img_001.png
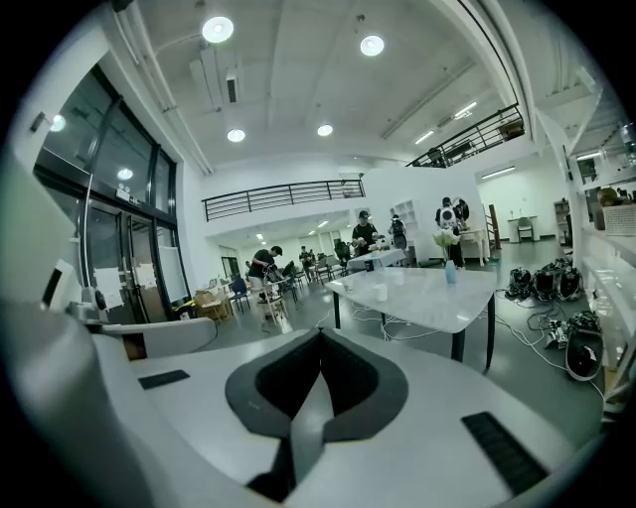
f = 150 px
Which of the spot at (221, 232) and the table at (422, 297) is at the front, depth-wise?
The table at (422, 297)
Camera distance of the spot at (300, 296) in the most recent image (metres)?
Approximately 3.84 m
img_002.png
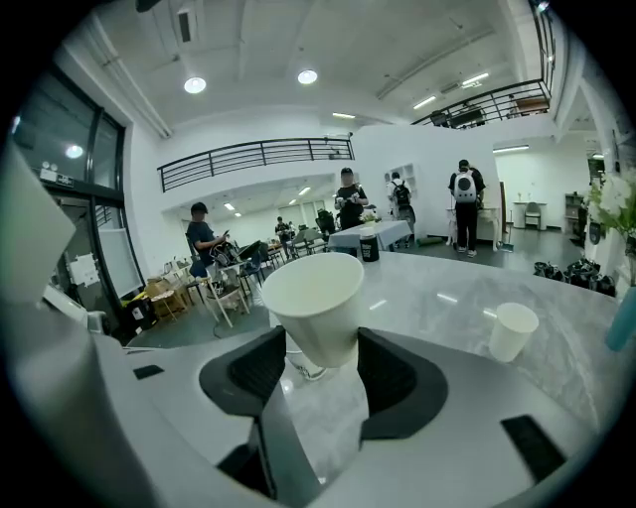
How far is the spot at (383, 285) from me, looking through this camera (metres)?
Approximately 0.46 m
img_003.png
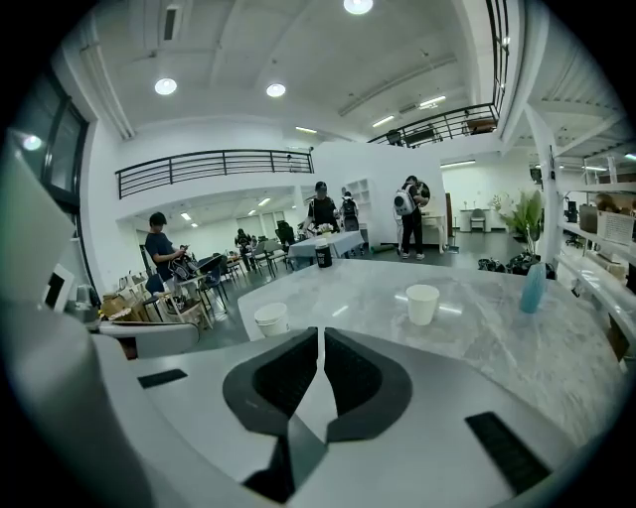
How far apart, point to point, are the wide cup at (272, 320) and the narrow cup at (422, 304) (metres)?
Approximately 0.31 m
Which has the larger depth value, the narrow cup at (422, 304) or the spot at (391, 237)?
The spot at (391, 237)
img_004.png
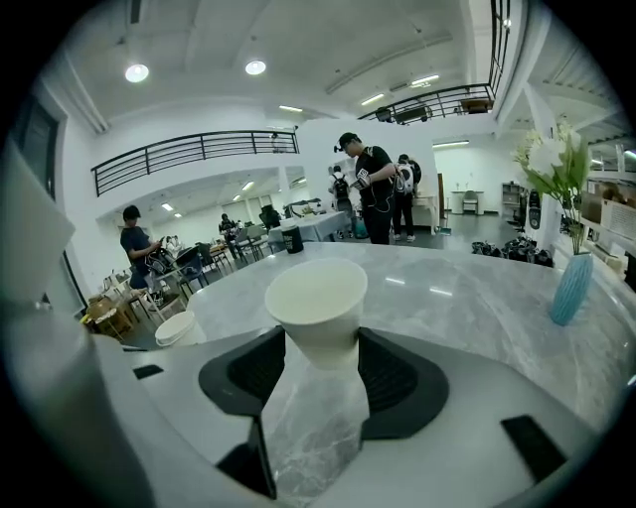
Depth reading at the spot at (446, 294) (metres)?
Approximately 0.24 m
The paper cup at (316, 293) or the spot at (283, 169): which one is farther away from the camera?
The spot at (283, 169)
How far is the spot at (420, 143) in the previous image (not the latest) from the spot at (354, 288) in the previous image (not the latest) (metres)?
Approximately 6.17 m
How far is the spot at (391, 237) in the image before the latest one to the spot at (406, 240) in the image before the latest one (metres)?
Approximately 0.99 m
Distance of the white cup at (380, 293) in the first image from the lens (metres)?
Approximately 0.72 m
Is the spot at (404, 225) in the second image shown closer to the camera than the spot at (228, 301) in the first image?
Yes
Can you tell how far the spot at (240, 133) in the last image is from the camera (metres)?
Approximately 3.42 m
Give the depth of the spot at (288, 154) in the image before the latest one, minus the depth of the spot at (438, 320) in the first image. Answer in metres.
4.29 m
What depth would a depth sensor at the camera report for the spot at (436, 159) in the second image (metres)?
Approximately 2.45 m
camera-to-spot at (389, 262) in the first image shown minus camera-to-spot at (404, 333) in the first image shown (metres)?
Approximately 0.74 m
